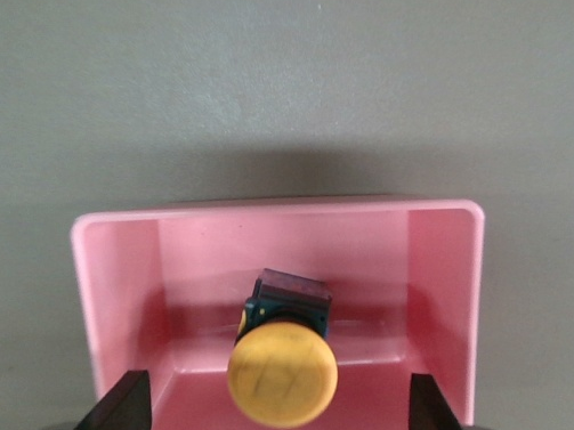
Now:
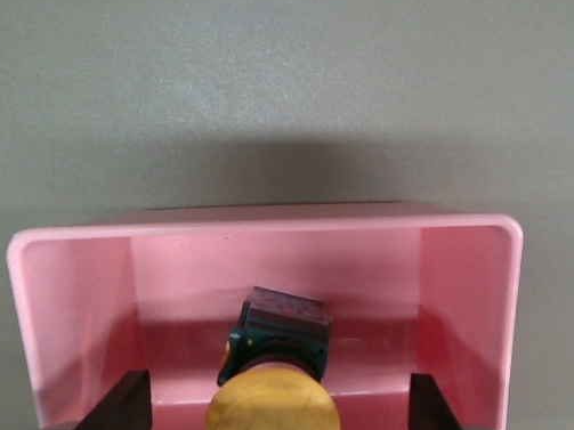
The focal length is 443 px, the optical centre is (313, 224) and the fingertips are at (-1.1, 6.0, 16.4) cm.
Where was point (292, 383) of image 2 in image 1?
[298, 335]
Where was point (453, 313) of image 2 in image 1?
[433, 288]
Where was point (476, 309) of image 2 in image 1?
[450, 283]
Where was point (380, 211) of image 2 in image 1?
[370, 199]
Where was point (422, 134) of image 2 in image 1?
[409, 135]
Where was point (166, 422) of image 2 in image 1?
[190, 386]
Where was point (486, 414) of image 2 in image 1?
[459, 382]
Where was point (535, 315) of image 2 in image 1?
[509, 295]
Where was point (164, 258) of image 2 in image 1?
[187, 243]
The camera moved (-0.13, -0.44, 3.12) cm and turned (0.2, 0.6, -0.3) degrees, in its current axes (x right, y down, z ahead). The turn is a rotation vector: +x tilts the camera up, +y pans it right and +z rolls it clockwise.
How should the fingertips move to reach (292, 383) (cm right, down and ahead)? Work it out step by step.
Match in image 1: (298, 335)
Lens distortion: small
With the camera's turn undone = (298, 335) rotated by (-0.2, -0.6, 0.3) degrees = (293, 337)
Shift in y = 337 - 383 = -46 px
Pixels from centre = 337 - 224 = 113 px
Depth = (focal length × move down - pixels from centre × move ahead) / shift = (443 × (-0.44) - 113 × 3.12) / (-46) = (-194.92 - 352.56) / (-46) = -547.48 / (-46) = 11.9 cm
Right of the camera = (x - centre x) × depth / focal length = (292 - 313) × 11.9 / 443 = -0.6 cm
Down from the camera = (y - centre y) × depth / focal length = (383 - 224) × 11.9 / 443 = 4.3 cm
From the fingertips = (right, down, depth) - fingertips = (-0.6, 4.3, 11.9) - (-1.1, 6.0, 16.4) = (0.5, -1.7, -4.5) cm
Is that point where the fingertips would close? no
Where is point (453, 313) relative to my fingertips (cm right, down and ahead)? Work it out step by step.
Match in image 1: (433, 288)
Lens distortion: small
With the camera's turn undone = (433, 288) rotated by (-0.2, -0.6, 0.3) degrees = (428, 290)
Shift in x = 428 - 453 = -25 px
Pixels from centre = 428 - 313 = 115 px
Depth = (focal length × move right - pixels from centre × move ahead) / shift = (443 × (-0.13) - 115 × 3.12) / (-25) = (-57.59 - 358.8) / (-25) = -416.39 / (-25) = 16.7 cm
Right of the camera = (x - centre x) × depth / focal length = (453 - 313) × 16.7 / 443 = 5.3 cm
Down from the camera = (y - centre y) × depth / focal length = (313 - 224) × 16.7 / 443 = 3.4 cm
From the fingertips = (right, down, depth) - fingertips = (5.3, 3.4, 16.7) - (-1.1, 6.0, 16.4) = (6.4, -2.6, 0.3) cm
Is that point where the fingertips would close? no
